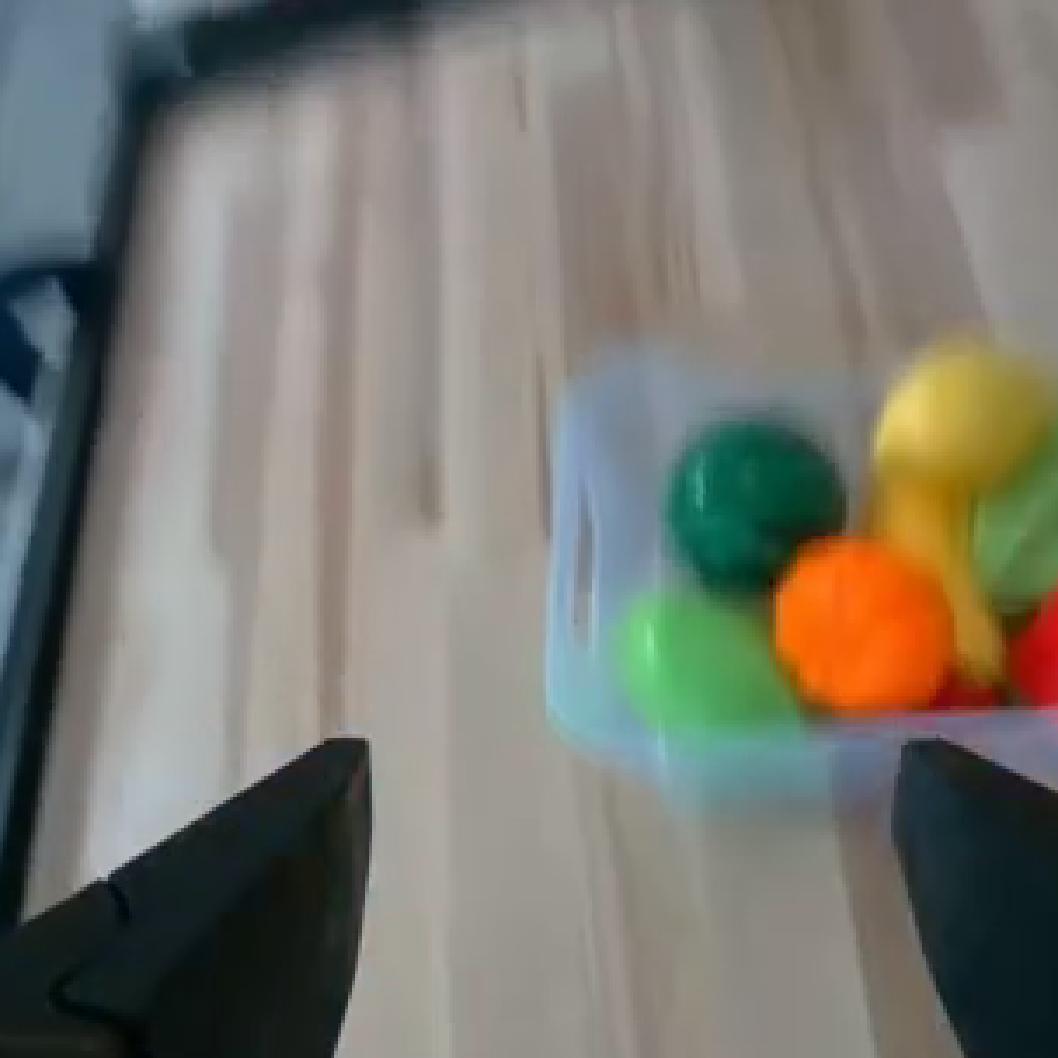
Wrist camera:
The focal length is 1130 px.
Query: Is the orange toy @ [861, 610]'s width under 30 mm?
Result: No
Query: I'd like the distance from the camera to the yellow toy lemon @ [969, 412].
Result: 32.9 cm
